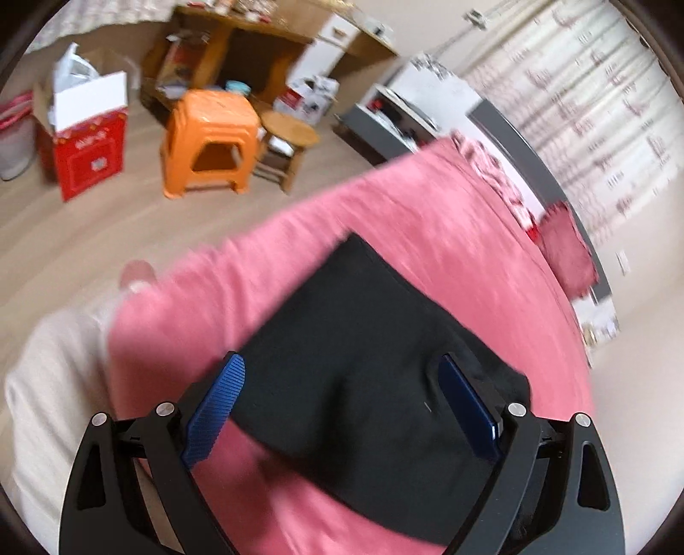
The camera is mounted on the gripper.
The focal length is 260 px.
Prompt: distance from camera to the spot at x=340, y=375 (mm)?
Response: 180

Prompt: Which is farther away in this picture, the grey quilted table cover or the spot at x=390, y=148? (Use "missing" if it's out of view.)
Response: missing

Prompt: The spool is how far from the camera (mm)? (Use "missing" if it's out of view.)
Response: missing

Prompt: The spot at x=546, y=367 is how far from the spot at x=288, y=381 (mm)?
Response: 607

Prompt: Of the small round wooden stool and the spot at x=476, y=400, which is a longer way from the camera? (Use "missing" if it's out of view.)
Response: small round wooden stool

